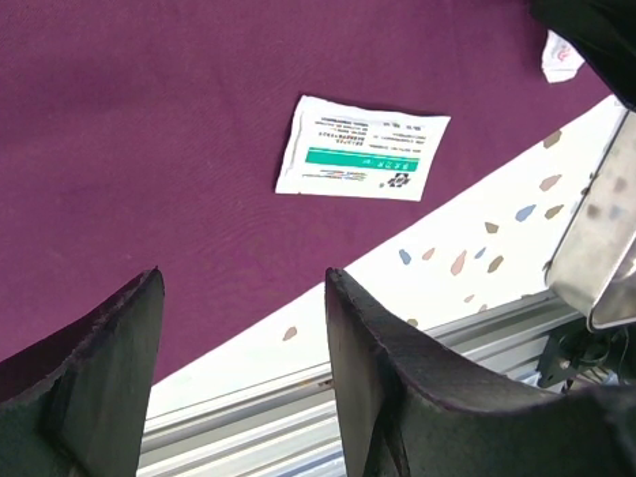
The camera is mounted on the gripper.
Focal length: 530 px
1. If grasping right here misses the white packet near x=345, y=149, was the gripper too far to the right or left in the camera view?
Left.
2. For a grab at the centre of this view, which way should the robot correct to get the maroon cloth near x=79, y=42, left or right?
Left.
